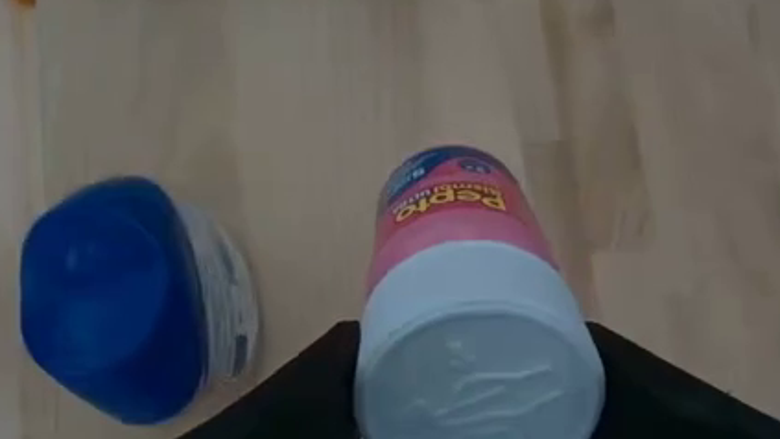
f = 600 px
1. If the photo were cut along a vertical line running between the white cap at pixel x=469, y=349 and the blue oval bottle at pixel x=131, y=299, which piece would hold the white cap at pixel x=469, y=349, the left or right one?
right
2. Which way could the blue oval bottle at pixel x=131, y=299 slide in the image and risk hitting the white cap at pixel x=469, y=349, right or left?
right
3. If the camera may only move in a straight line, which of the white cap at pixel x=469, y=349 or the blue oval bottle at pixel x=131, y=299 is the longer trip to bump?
the blue oval bottle
